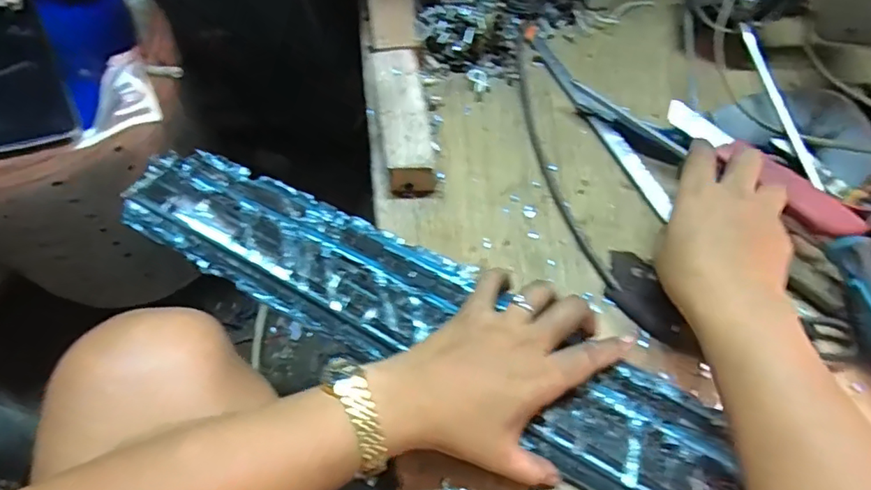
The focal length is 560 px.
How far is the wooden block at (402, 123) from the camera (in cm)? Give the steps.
Edge pixels: (391, 49), (416, 197)
Physical size ≈ 12.6 cm
Size in the image = √((416 - 391)² + (197 - 49)²) = 150 px
Depth = focal length × physical size / size in the image = 560 × 12.6 / 150 = 47.0 cm
